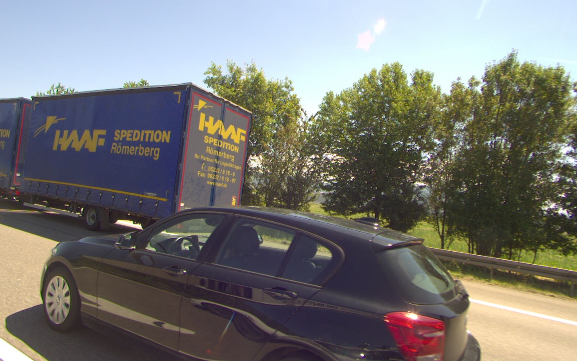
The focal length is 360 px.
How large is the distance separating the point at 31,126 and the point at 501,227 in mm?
18238

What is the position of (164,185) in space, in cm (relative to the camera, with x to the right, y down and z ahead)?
(-303, 11, 876)

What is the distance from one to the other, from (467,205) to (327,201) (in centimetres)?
685

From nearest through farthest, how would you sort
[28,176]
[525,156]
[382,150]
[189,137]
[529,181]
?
[189,137], [28,176], [529,181], [525,156], [382,150]

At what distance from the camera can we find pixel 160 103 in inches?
364

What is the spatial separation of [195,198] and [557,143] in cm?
1637

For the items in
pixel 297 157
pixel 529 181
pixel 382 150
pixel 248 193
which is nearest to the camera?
pixel 248 193

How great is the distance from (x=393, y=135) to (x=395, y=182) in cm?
234

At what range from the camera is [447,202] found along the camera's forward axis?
17.9 m

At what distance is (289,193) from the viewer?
20.1m

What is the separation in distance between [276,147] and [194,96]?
43.6 feet

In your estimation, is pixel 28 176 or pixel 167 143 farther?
pixel 28 176

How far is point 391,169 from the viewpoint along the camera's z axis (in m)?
17.8

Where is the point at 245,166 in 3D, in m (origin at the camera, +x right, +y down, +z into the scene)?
(-1.14, -0.35, 9.44)

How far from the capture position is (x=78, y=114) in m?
11.1

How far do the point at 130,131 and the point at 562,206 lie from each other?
50.0 ft

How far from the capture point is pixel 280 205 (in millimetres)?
20754

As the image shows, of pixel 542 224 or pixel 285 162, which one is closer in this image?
pixel 542 224

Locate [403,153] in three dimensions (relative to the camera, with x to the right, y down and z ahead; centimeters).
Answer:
(562, -124, 1780)

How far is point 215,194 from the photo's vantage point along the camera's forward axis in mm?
8440

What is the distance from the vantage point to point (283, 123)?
2360 centimetres

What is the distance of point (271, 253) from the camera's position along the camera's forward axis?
3599 mm
